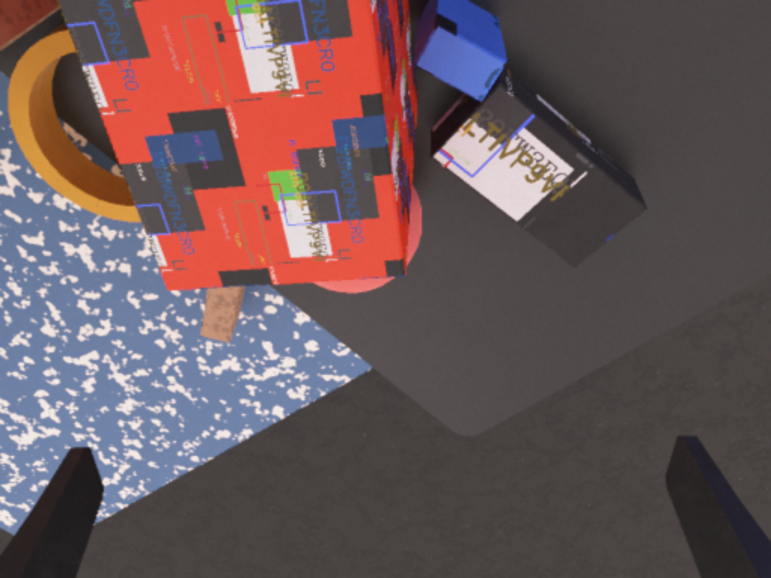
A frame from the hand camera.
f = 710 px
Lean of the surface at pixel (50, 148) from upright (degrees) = 1°
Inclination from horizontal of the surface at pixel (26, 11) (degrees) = 90°
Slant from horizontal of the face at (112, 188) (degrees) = 90°
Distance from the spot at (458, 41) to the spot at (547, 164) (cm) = 7.8 cm
